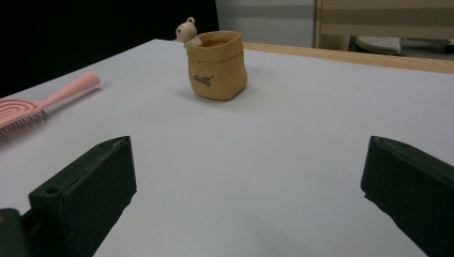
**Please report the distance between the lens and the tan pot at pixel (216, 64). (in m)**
roughly 0.294 m

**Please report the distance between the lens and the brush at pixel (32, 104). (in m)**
roughly 0.365 m

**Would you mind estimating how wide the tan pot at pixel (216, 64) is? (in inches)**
roughly 3.0 in

